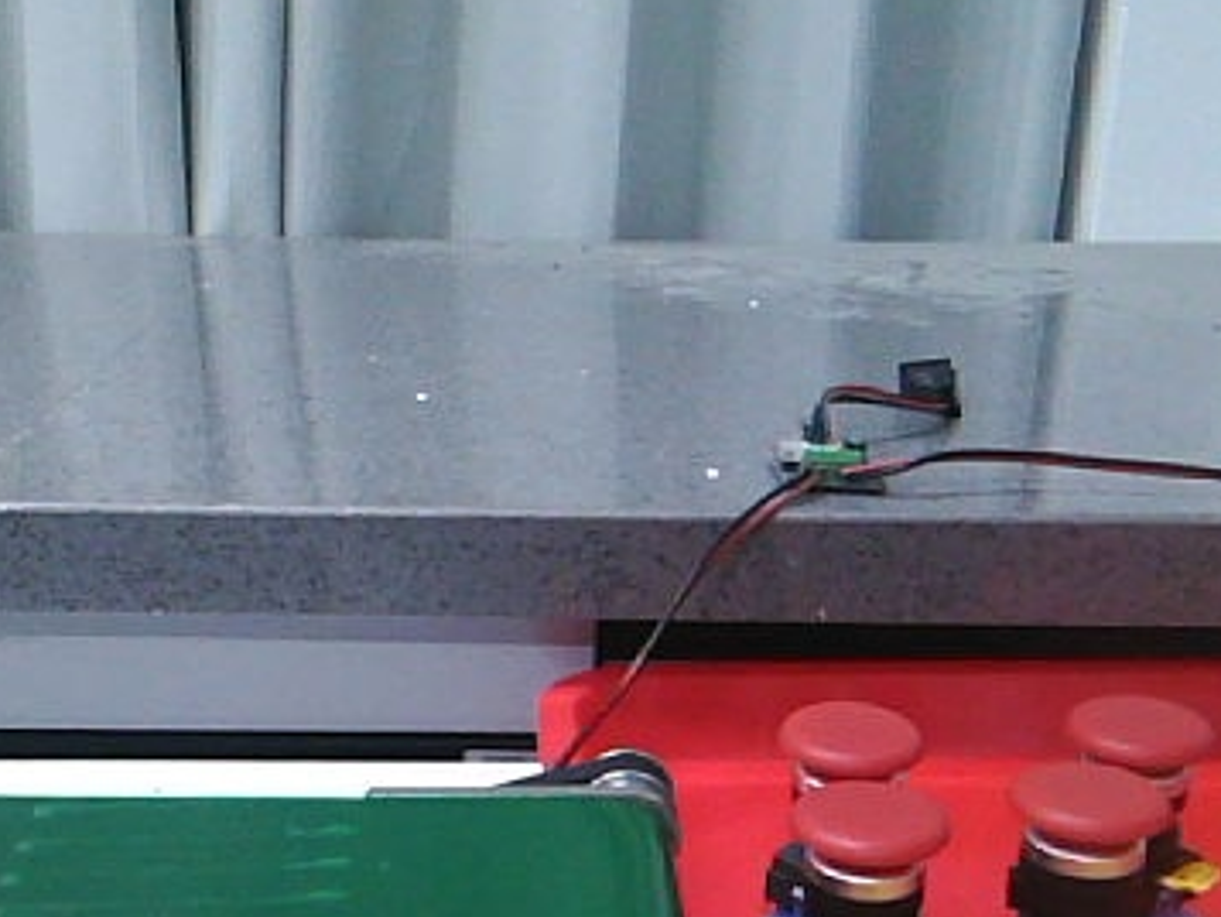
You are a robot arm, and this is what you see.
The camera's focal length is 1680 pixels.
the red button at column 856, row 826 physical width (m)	0.035
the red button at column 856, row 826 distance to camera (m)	0.399
